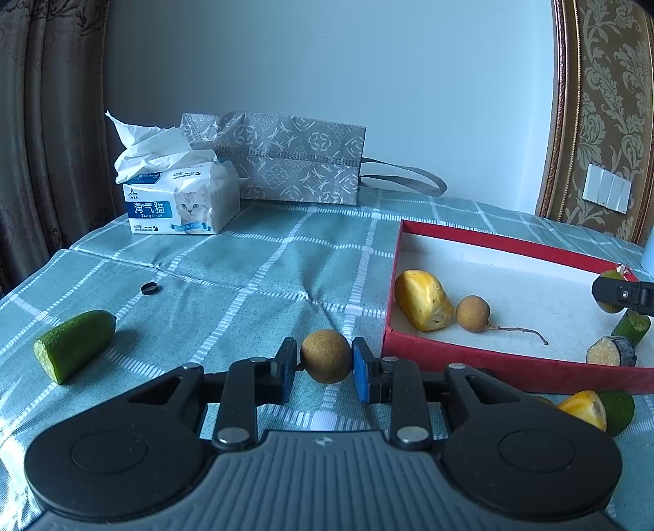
Question: Looking at this photo, what's the depth of the spot at (319, 100)? A rough figure will do. Spell it out.
Answer: sixty-three centimetres

Question: Is the spot at (106, 319) nearer the camera than the spot at (271, 94) is? Return a boolean.
Answer: true

Question: Which object lies further away from the lens, the spot at (148, 257) or the spot at (348, 137)?
Answer: the spot at (348, 137)

Question: how far apart the spot at (292, 180) and the spot at (348, 137)
A rough figure will do. Spell it out.
Answer: ten centimetres

